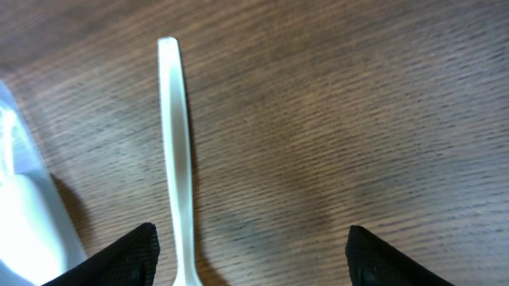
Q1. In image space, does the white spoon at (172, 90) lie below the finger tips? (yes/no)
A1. No

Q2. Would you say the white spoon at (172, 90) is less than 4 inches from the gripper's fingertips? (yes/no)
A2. Yes

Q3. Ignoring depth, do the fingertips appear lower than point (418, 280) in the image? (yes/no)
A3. No

